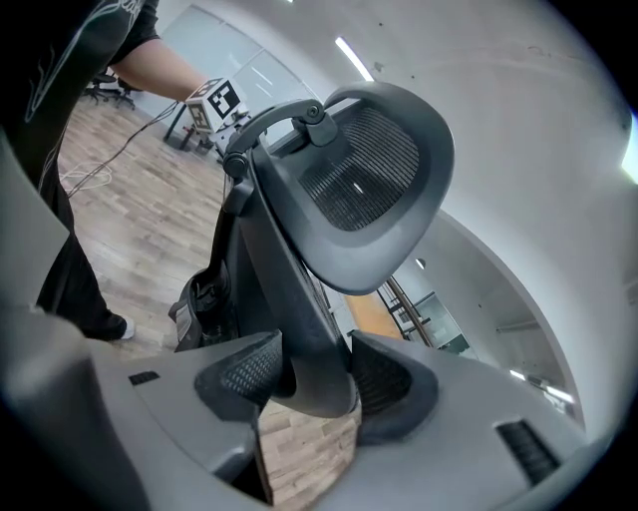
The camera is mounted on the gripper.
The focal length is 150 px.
Operator: Compute the depth of point (405, 328) in camera coordinates. Report lengths in feet. Round it. Return JSON.
Robot: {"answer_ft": 17}
Operator: Along the viewing direction, how far away is point (447, 211)? Report lengths in feet. Round it. Return JSON.
Robot: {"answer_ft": 5}
